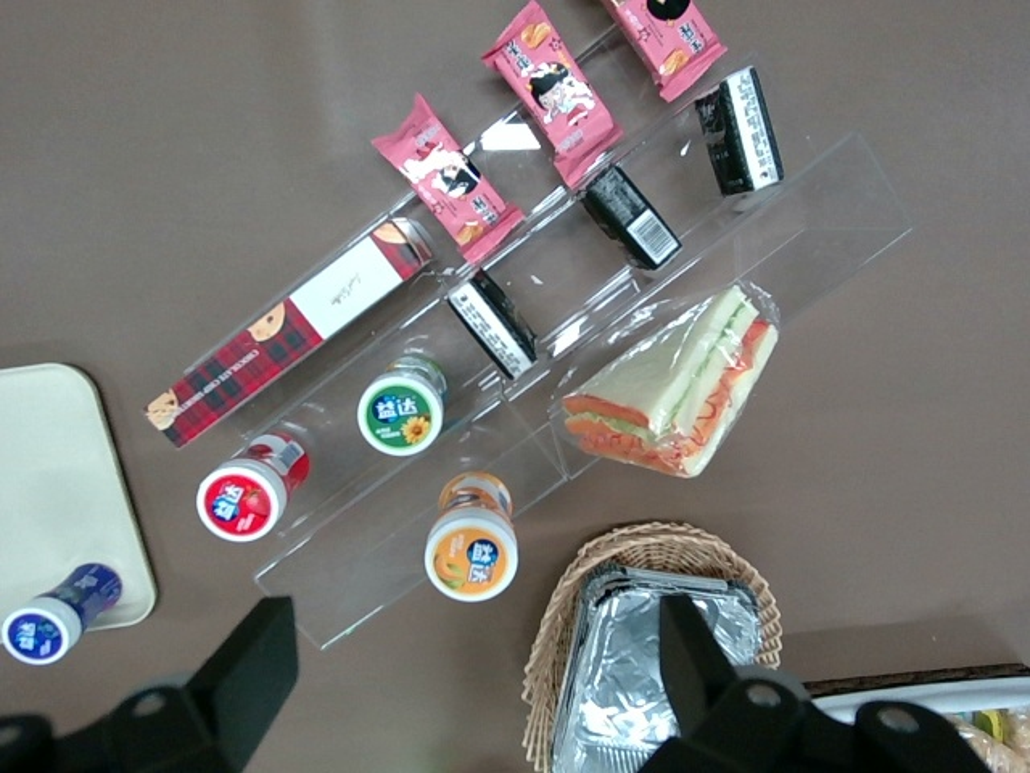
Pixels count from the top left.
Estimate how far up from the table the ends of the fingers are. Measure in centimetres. 42.4 centimetres
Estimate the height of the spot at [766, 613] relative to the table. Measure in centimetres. 5.9 centimetres
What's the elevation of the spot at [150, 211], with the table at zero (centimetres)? 0.0 centimetres
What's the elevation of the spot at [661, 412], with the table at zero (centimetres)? 25.1 centimetres
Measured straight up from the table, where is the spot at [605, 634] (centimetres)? 5.5 centimetres
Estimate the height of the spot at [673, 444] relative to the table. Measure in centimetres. 24.7 centimetres
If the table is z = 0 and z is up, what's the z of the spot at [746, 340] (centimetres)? 17.5 centimetres
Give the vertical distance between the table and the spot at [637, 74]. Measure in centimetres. 0.0 centimetres
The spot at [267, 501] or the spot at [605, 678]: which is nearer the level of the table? the spot at [605, 678]
